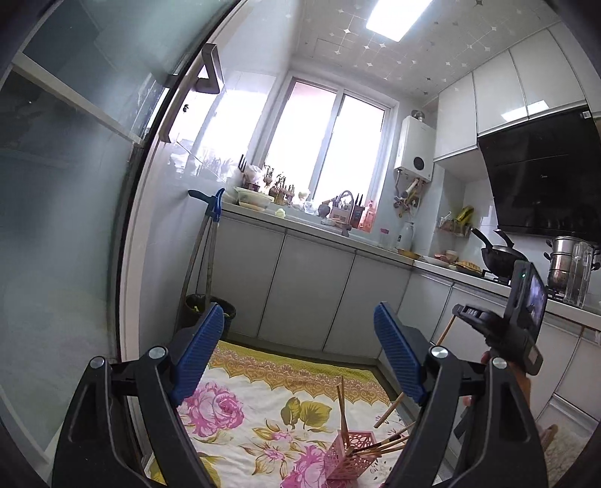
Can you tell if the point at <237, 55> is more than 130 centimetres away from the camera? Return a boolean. False
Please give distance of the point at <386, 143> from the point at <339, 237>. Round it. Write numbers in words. One hundred twenty-two centimetres.
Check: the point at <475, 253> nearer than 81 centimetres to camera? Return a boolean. False
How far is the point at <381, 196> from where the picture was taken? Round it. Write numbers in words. One hundred seventy-nine centimetres.
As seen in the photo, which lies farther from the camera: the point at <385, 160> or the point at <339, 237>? The point at <385, 160>.
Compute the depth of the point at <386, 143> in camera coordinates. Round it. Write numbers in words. One hundred eighty-five centimetres.
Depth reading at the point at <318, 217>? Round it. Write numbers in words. One hundred seventy-six centimetres.
